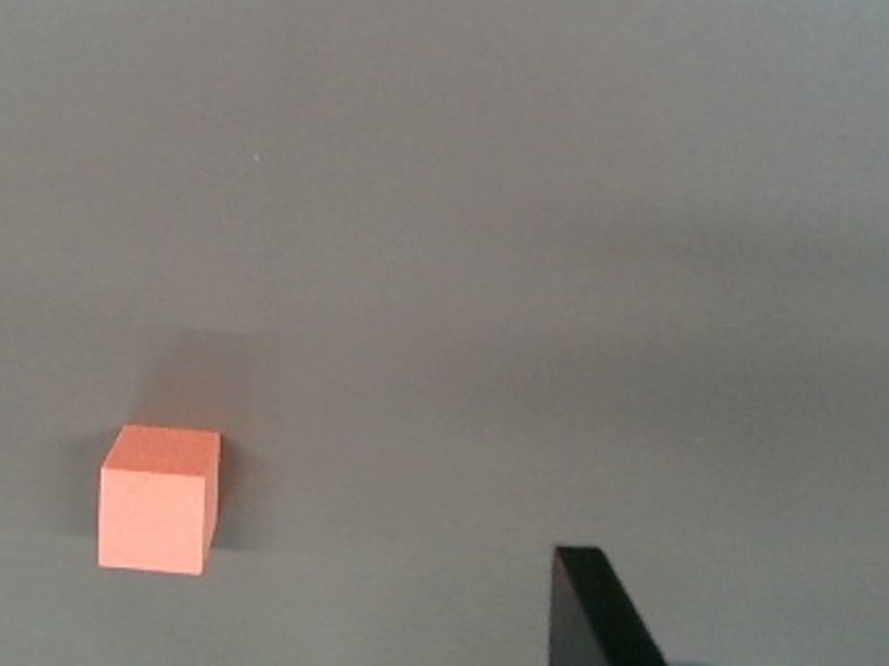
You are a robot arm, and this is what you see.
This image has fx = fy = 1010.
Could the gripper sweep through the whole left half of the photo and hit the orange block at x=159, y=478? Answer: yes
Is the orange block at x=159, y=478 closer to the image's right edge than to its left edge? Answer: no
